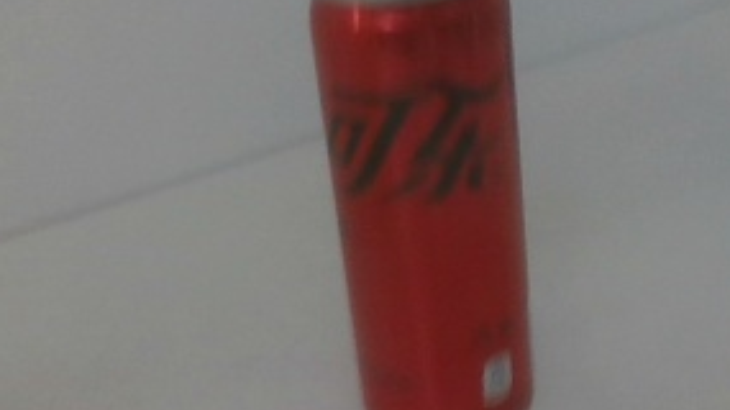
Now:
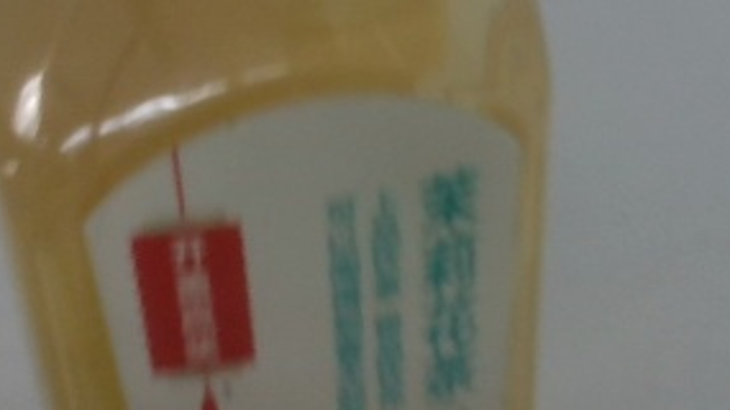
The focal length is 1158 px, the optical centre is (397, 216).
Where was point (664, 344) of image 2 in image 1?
out of view
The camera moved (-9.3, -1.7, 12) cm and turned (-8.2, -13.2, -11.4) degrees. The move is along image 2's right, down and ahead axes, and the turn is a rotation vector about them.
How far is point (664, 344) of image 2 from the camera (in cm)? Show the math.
Match in image 1: out of view, so can't triangulate
Estimated depth ≈ 26.9 cm
